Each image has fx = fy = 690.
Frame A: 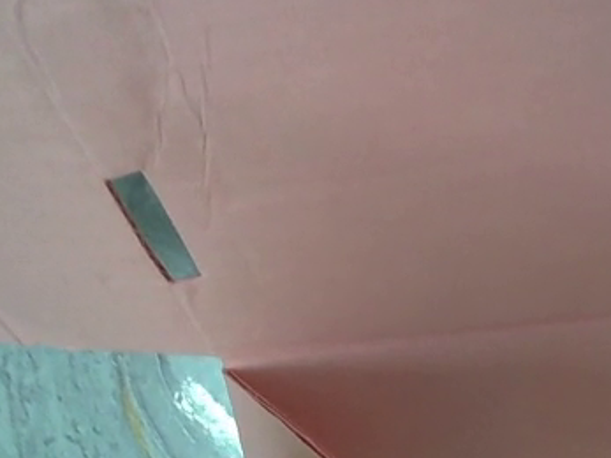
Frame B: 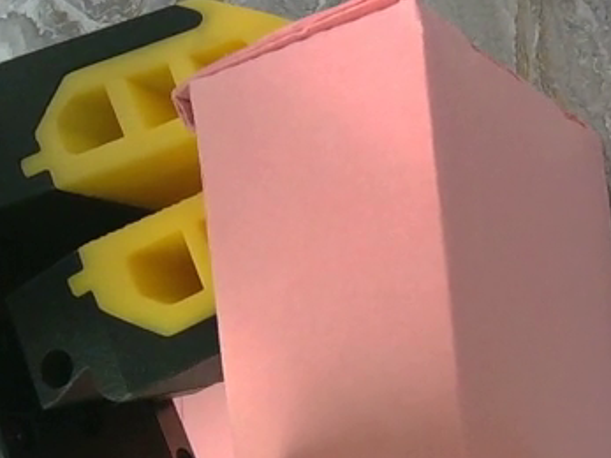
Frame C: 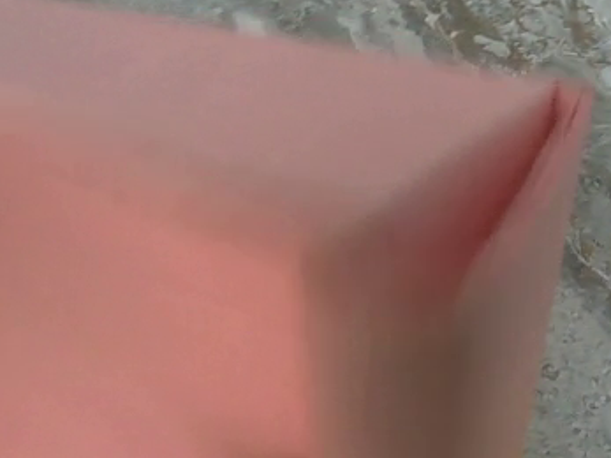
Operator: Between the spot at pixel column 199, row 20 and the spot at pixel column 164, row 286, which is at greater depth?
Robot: the spot at pixel column 199, row 20
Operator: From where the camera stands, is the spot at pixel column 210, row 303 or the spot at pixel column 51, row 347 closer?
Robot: the spot at pixel column 210, row 303
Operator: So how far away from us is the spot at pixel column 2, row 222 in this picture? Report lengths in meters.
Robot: 0.124 m
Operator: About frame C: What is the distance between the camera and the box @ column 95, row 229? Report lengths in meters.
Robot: 0.113 m
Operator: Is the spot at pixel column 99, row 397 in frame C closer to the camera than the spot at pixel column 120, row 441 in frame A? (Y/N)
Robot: Y
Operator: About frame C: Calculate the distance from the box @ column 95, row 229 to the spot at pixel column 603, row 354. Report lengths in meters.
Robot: 0.167 m
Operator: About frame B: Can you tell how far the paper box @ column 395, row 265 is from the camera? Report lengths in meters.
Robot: 0.083 m
